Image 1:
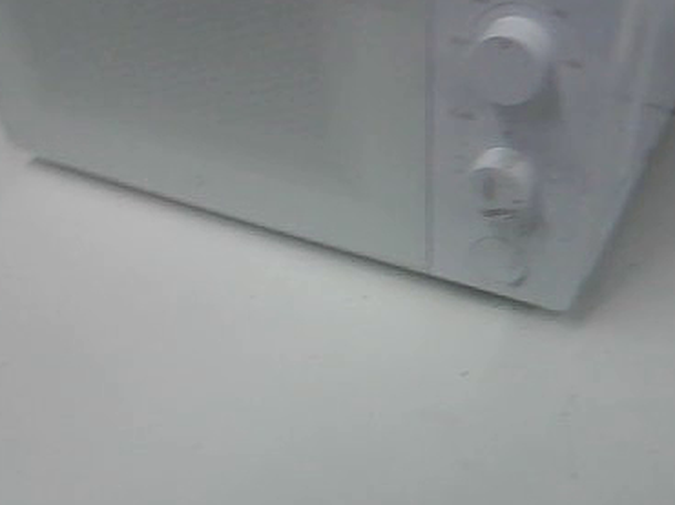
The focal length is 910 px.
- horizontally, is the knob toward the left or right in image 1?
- Right.
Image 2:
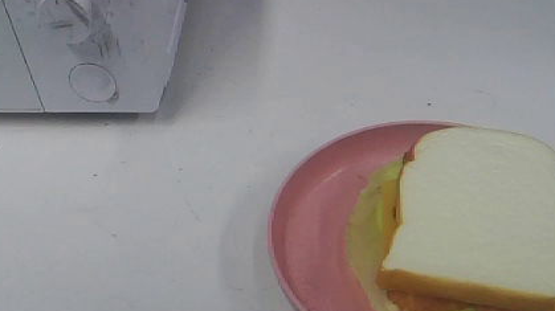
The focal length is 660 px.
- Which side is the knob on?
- Left.
